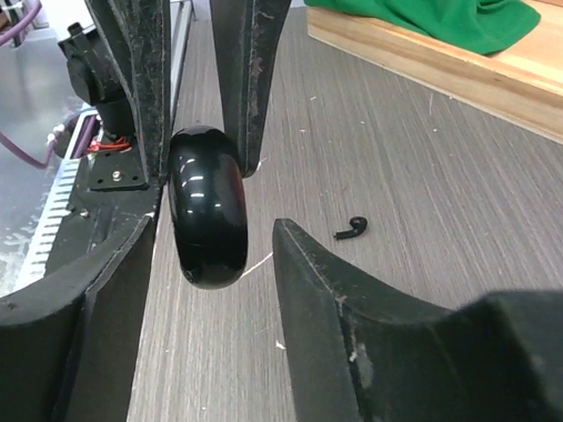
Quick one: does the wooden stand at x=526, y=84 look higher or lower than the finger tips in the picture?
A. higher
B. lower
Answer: A.
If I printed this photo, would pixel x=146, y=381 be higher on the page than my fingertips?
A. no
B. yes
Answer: A.
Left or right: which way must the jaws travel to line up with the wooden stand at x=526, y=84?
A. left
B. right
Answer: B.
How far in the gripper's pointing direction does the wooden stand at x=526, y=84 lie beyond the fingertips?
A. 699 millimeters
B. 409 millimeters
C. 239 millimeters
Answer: C.
